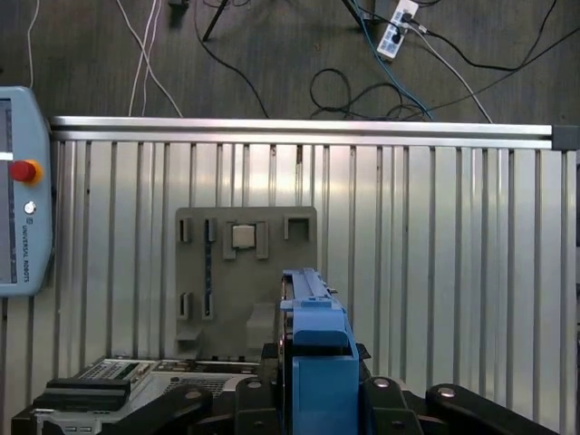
the disk at <313, 317> depth (from camera) - 12.9 cm
the point at <198, 376> depth (from camera) - 47.0 cm
the counter at <435, 255> depth (from camera) - 53.5 cm
the point at <265, 237> depth (from camera) - 52.1 cm
the small square processor chip at <243, 236> depth (from camera) - 52.0 cm
